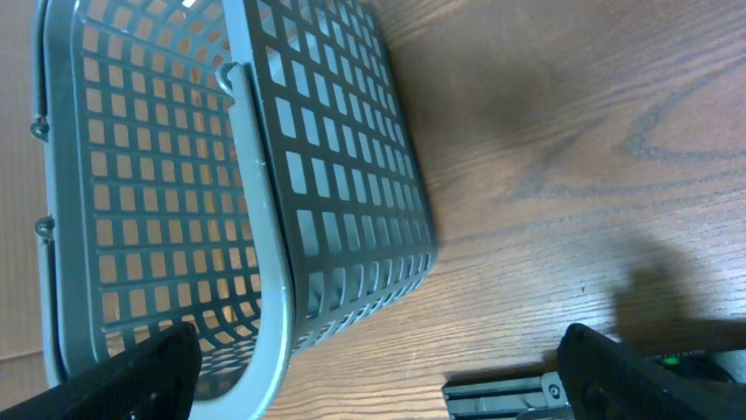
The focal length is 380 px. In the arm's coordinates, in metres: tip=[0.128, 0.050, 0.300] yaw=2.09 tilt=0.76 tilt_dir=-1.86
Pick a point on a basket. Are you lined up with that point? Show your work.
Basket: pixel (237, 223)
Going straight down, the gripper lands at: (555, 267)
Error right in the picture ≈ -0.310 m
Error up in the picture ≈ 0.039 m
Picture right, in the arm's axes = (cos(yaw), sin(yaw)) = (cos(2.09), sin(2.09)) = (-0.496, 0.868)
Picture up, in the arm's axes = (-sin(yaw), cos(yaw)) = (-0.868, -0.496)
Move = error right × picture right + error up × picture up = -0.310 × (-0.496, 0.868) + 0.039 × (-0.868, -0.496) = (0.120, -0.288) m
New position = tip + move = (0.128, 0.050) + (0.120, -0.288) = (0.248, -0.238) m
Distance to move = √(0.120² + (-0.288)²) = 0.312 m
Lined up (within 0.02 m)? 0.312 ≥ 0.02, so no
